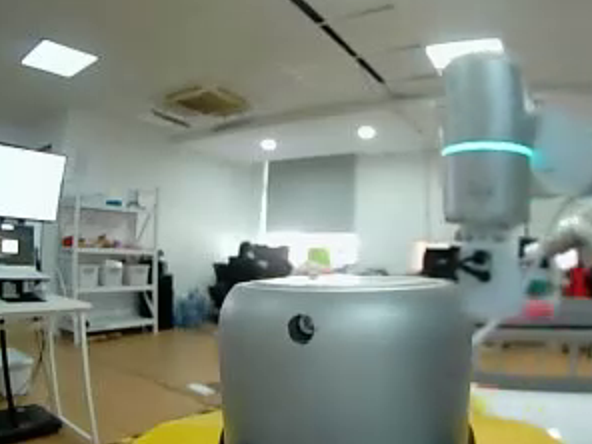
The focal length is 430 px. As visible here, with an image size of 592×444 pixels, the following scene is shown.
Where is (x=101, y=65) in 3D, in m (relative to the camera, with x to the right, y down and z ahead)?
(-1.834, -1.432, 3.434)

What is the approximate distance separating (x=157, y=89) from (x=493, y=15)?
10.508 ft

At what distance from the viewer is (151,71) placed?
3.642 meters

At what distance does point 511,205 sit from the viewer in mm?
378

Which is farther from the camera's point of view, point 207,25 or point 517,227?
point 207,25

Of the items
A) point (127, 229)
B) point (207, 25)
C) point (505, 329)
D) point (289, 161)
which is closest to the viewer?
point (505, 329)

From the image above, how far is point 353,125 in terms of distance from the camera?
469.3 cm

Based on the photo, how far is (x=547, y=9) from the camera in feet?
7.219

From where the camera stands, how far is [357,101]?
4298 millimetres

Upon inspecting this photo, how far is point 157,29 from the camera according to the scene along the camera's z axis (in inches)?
113.77

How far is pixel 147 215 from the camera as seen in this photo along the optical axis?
5259mm

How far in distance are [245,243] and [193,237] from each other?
760 millimetres

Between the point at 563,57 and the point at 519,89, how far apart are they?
3264mm

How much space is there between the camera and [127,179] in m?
5.045

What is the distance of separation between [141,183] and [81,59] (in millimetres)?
2188

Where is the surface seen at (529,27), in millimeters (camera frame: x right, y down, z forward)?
(1612, -1429, 2468)

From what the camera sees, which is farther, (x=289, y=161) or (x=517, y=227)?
(x=289, y=161)

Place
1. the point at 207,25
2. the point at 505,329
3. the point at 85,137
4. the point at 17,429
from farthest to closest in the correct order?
1. the point at 85,137
2. the point at 207,25
3. the point at 17,429
4. the point at 505,329

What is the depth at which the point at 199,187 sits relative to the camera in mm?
5901

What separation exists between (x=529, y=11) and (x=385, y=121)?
233.8 cm

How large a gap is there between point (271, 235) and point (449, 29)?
12.914ft

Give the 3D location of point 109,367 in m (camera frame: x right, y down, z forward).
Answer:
(-1.633, 1.206, 3.235)
